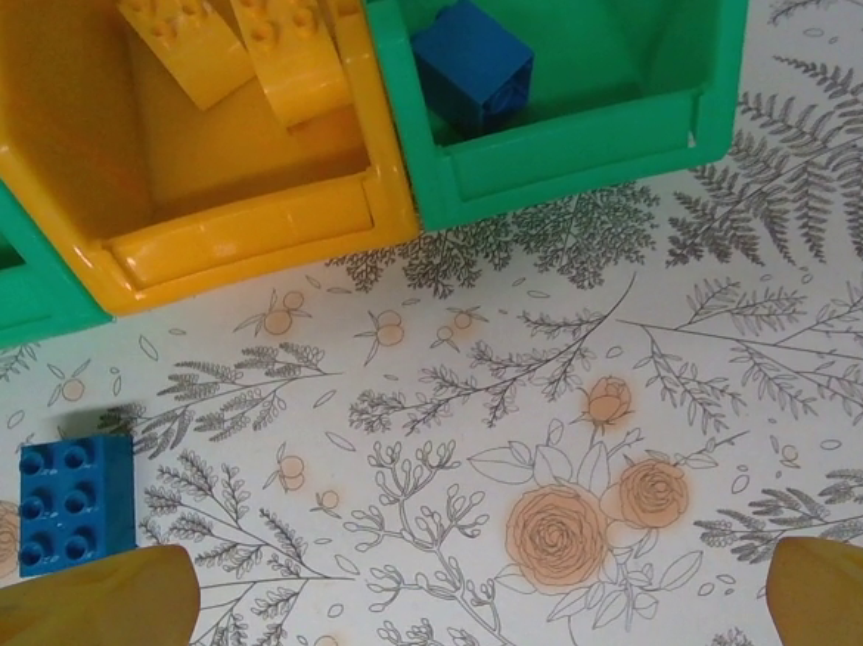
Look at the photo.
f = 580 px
(1) Measured horizontally, which side edge of the photo is a shorter distance from the green bin at [635, 81]: left or right?
Solution: right
(2) Of the left or right border of the picture, which does the orange bin at [168, 199] sit nearer to?
Solution: left
